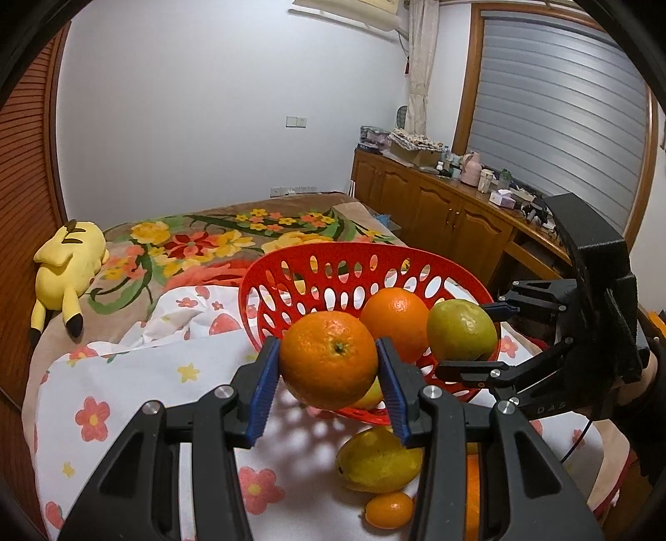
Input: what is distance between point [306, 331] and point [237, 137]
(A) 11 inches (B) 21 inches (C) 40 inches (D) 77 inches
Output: D
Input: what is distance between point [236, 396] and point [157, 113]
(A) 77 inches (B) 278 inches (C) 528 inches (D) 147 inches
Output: A
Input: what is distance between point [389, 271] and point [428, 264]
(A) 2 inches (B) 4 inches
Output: A
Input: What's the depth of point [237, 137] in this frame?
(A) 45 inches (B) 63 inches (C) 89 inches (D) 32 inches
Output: B
